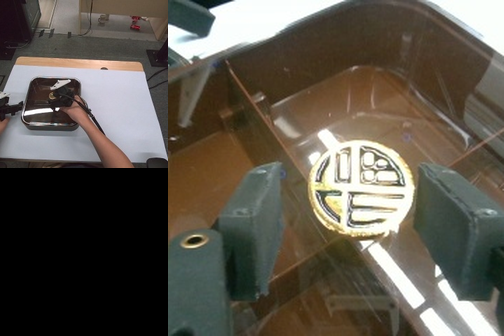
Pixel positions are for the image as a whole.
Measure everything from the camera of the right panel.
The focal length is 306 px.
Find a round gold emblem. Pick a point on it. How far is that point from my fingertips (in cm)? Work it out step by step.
Where the fingertips would meet: at (348, 185), depth ≈ 11.2 cm
Round gold emblem: at (362, 189), depth ≈ 9.7 cm
Ahead = object depth - fingertip depth = 9.7 - 11.2 = -1.5 cm
Right of the fingertips ≈ 0.3 cm
Down from the fingertips ≈ 0.0 cm
Distance = sqrt(ahead^2 + right^2 + down^2) = sqrt((-1.5)^2 + 0.3^2 + 0.0^2) = 1.5 cm
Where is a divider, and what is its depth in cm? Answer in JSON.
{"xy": [254, 105], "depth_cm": 17.3}
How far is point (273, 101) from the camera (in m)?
0.22
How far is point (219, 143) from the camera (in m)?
0.21
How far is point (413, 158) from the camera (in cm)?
20.1
